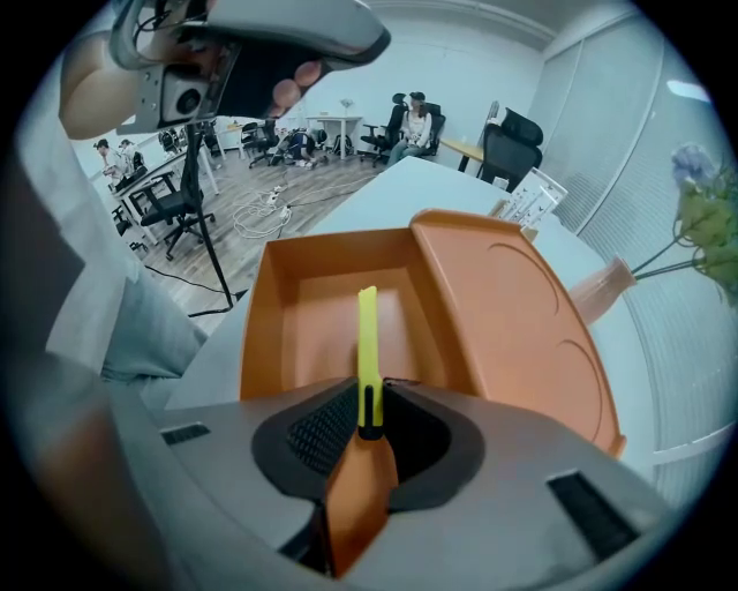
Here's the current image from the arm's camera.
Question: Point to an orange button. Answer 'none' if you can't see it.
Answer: none

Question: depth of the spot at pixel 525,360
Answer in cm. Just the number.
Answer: 8.1

